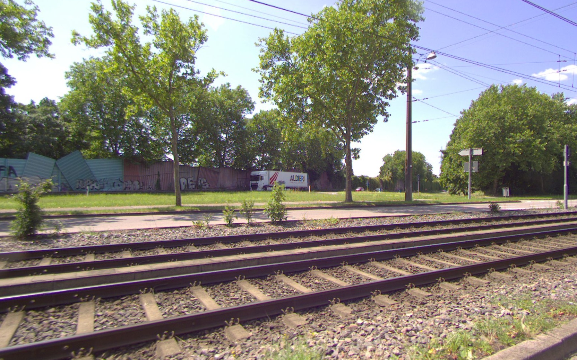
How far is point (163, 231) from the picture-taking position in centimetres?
921

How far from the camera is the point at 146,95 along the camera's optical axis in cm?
1742

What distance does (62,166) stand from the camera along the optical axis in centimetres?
4018

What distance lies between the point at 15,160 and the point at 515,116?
201 ft

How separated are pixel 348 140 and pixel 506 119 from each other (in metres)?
33.4

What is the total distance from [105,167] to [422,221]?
43368 mm

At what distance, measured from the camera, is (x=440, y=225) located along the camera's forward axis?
11525 millimetres

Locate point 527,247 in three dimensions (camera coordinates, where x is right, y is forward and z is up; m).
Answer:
(5.63, 8.03, -1.52)

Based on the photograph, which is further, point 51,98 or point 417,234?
point 51,98

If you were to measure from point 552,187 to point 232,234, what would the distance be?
214 feet

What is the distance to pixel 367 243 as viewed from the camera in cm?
732

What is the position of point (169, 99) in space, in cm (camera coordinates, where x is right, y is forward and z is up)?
(-660, 1894, 428)

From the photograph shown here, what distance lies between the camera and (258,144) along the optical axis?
229ft

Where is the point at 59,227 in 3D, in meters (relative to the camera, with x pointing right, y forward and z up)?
(-6.88, 10.30, -1.38)

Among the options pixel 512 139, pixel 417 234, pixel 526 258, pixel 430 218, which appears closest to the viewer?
pixel 526 258

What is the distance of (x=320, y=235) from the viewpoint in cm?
927

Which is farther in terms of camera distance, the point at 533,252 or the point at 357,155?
the point at 357,155

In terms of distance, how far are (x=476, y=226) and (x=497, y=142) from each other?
138 ft

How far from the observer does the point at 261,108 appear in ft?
223

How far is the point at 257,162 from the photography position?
222 ft

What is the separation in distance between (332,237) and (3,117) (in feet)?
151

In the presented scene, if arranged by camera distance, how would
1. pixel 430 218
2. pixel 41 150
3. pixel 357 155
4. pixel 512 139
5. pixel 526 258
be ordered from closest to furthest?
pixel 526 258
pixel 430 218
pixel 357 155
pixel 41 150
pixel 512 139

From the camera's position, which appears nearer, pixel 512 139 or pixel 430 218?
pixel 430 218
